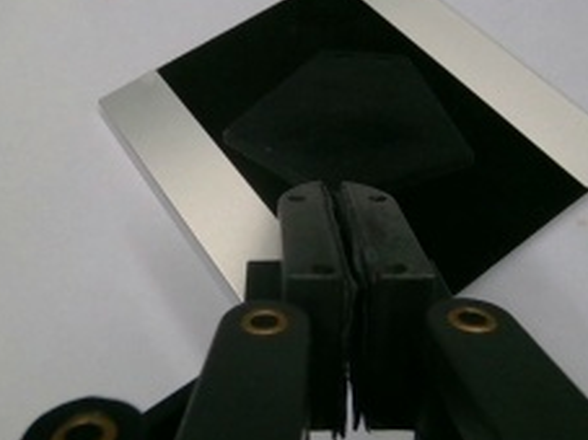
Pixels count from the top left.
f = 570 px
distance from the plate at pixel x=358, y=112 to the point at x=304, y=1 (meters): 0.073
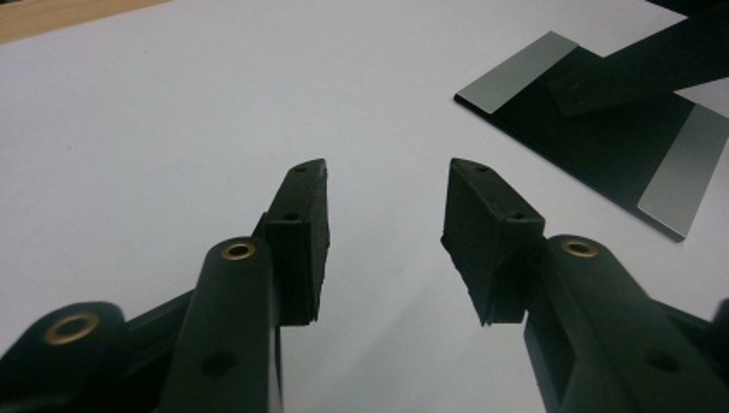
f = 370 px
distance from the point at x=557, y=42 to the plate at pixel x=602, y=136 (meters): 0.132
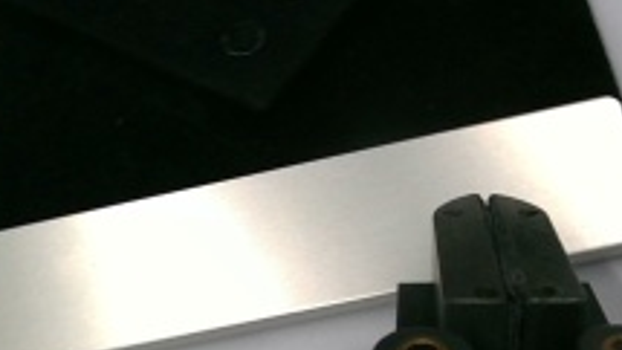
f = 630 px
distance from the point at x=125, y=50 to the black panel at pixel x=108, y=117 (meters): 0.016
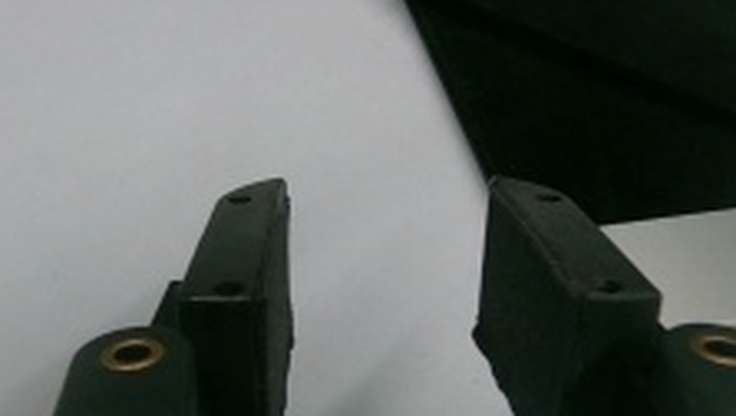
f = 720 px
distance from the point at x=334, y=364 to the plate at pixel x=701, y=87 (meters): 0.142
